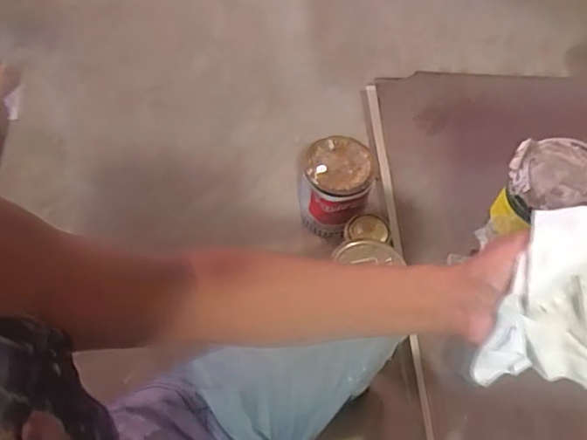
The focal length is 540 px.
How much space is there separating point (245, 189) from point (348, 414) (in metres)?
0.628

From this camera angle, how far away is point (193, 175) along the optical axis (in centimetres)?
150.4

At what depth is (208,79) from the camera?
164.1cm

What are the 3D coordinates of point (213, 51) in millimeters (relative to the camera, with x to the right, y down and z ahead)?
(-247, -523, 1677)

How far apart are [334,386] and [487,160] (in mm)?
967

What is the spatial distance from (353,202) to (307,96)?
1.636 ft

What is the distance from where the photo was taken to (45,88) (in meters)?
1.618

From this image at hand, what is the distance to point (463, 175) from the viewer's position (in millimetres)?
1412

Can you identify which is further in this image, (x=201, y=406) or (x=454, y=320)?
(x=201, y=406)

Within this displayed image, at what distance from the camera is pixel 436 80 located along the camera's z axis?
4.779 feet

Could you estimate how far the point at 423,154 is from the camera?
4.681 ft

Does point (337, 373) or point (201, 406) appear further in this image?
point (337, 373)

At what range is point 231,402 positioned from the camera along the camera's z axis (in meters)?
0.584

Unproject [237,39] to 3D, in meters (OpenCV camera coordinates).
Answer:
(-0.175, -0.560, 1.683)

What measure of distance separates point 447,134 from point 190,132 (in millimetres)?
719

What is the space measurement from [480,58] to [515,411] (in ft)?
3.905

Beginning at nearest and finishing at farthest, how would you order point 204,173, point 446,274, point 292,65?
point 446,274
point 204,173
point 292,65

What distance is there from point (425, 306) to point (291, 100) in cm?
126.4

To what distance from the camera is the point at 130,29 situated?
1.715 meters

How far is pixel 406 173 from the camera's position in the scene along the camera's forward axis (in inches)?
56.21

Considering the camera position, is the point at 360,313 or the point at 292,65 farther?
the point at 292,65

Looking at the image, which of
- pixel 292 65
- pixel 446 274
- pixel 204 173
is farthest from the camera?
pixel 292 65

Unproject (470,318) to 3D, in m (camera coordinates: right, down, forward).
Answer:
(0.130, 0.072, 0.397)
